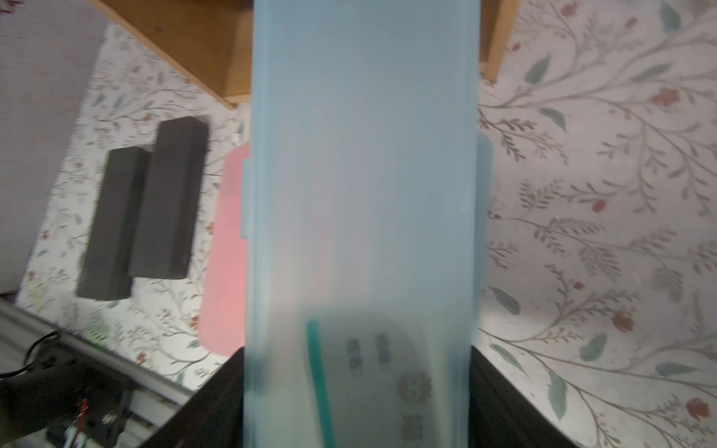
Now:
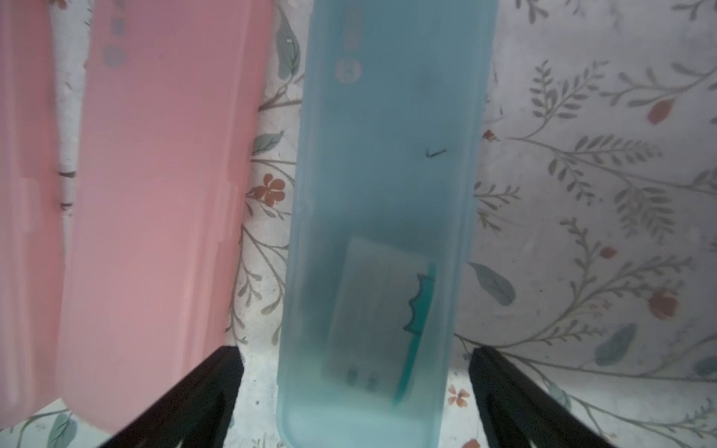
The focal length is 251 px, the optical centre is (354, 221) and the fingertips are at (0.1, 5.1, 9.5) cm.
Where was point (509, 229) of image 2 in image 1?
[513, 268]
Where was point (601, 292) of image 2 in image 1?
[578, 310]
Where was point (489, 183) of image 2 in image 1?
[499, 242]
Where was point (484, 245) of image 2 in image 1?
[499, 277]
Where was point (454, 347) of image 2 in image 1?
[481, 339]
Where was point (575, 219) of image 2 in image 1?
[554, 264]
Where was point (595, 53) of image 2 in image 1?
[554, 175]
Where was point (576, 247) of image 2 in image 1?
[557, 281]
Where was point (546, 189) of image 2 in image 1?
[534, 247]
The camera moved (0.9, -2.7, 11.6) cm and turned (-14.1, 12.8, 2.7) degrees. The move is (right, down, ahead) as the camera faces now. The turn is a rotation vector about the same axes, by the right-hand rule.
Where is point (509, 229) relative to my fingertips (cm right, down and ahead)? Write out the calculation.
Match in image 1: (513, 268)
Lens distortion: small
Corrected for the turn = (513, 268) rotated by (14.1, -12.8, -2.7) degrees = (442, 198)
Shift in x = 442 − 509 = -67 px
Pixels from centre = 442 − 354 = 88 px
Depth = (focal length × move right − pixels from centre × move ahead) ÷ shift = (251 × 0.9 − 88 × 11.6) ÷ (-67) = (225.9 − 1020.8) ÷ (-67) = -794.9 ÷ (-67) = 11.9 cm
Right of the camera = (x − centre x) × depth ÷ focal length = (509 − 354) × 11.9 ÷ 251 = 7.3 cm
Down from the camera = (y − centre y) × depth ÷ focal length = (229 − 221) × 11.9 ÷ 251 = 0.4 cm
From the fingertips = (right, down, depth) − fingertips = (7.3, 0.4, 11.9) − (0.1, 5.1, 9.5) = (7.2, -4.7, 2.4) cm
Would closing now pinch that exact spot? no
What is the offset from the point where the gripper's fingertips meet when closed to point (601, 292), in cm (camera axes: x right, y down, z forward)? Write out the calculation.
Match in image 1: (578, 310)
Lens distortion: small
Corrected for the turn = (578, 310) rotated by (14.1, -12.8, -2.7) degrees = (488, 230)
Shift in x = 488 − 601 = -113 px
Pixels from centre = 488 − 354 = 134 px
Depth = (focal length × move right − pixels from centre × move ahead) ÷ shift = (251 × 0.9 − 134 × 11.6) ÷ (-113) = (225.9 − 1554.4) ÷ (-113) = -1328.5 ÷ (-113) = 11.8 cm
Right of the camera ≈ 11.6 cm
Down from the camera ≈ 3.1 cm
From the fingertips = (right, down, depth) − fingertips = (11.6, 3.1, 11.8) − (0.1, 5.1, 9.5) = (11.5, -2.0, 2.3) cm
Would closing now pinch that exact spot? no
